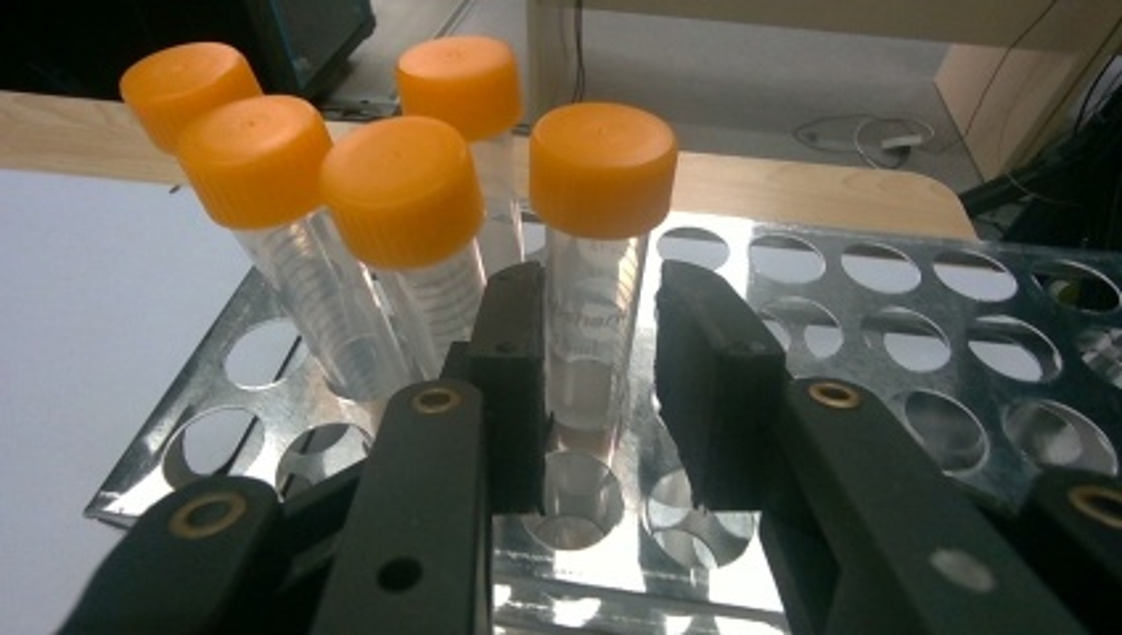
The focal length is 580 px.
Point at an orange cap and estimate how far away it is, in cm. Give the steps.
Pixel: (456, 72)
Edges: (398, 88), (517, 88)
Span in pixels = 517 − 398 = 119 px
Actual span ≈ 2.0 cm
Distance from the camera = focal length × actual span ÷ span in pixels = 580 × 2.0 ÷ 119 = 9.7 cm
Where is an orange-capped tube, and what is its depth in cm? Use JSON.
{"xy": [398, 183], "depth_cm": 7.5}
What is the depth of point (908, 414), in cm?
11.7
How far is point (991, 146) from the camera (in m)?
1.44
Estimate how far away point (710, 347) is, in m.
0.08
